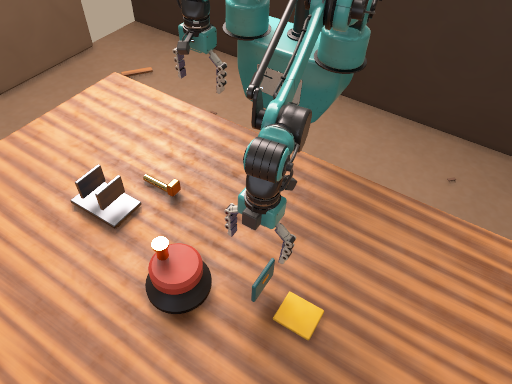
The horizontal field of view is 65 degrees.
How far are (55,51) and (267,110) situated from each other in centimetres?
275.9

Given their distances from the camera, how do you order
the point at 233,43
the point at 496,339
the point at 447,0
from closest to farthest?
the point at 496,339, the point at 447,0, the point at 233,43

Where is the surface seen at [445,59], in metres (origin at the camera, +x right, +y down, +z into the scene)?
(1.097, -0.767, 2.320)

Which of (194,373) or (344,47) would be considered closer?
(194,373)

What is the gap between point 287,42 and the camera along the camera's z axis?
135.0cm

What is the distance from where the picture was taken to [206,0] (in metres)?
0.906

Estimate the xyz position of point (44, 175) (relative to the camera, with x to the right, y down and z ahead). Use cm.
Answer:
(-60.2, -4.7, 114.1)

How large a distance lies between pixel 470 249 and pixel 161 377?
2.637 feet

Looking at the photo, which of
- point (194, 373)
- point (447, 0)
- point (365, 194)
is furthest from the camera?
point (447, 0)

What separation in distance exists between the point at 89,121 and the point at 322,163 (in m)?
0.766

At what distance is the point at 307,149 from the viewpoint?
96.10 inches

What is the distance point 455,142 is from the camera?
8.348 feet

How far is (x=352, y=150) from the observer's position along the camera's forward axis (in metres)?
2.452

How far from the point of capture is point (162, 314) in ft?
2.874

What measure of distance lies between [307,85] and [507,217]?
149.7 cm

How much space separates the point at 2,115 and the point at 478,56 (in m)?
2.868

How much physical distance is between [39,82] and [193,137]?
2.095m

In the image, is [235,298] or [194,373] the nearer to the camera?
[194,373]

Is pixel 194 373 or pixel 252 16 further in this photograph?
pixel 252 16

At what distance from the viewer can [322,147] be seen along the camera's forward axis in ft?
8.068

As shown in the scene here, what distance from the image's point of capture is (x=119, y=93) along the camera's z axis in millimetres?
1423

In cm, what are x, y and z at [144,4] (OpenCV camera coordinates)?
(-91.7, -154.3, 329.8)

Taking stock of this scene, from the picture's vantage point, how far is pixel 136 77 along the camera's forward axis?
9.490ft
